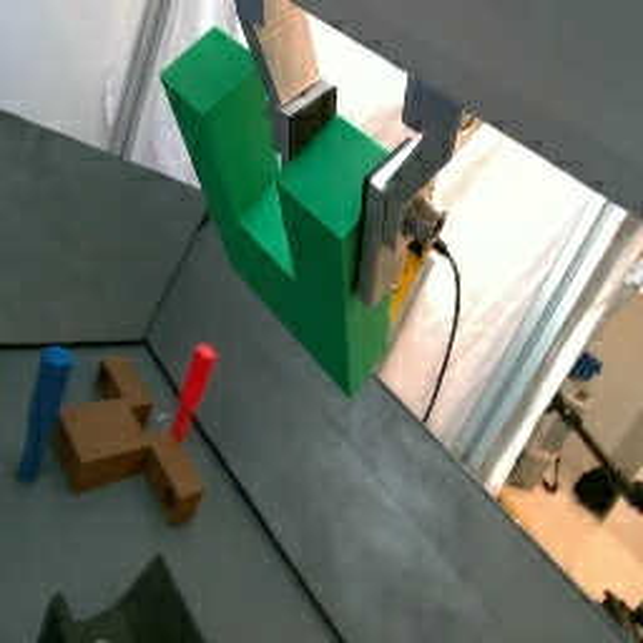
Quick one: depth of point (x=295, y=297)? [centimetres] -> Approximately 17.6 centimetres.
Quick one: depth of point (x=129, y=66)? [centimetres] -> Approximately 86.2 centimetres.
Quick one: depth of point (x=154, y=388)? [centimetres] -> Approximately 52.6 centimetres.
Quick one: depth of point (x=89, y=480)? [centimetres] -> Approximately 36.5 centimetres.
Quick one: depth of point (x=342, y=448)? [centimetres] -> Approximately 48.3 centimetres.
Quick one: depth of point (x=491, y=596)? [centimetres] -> Approximately 40.1 centimetres.
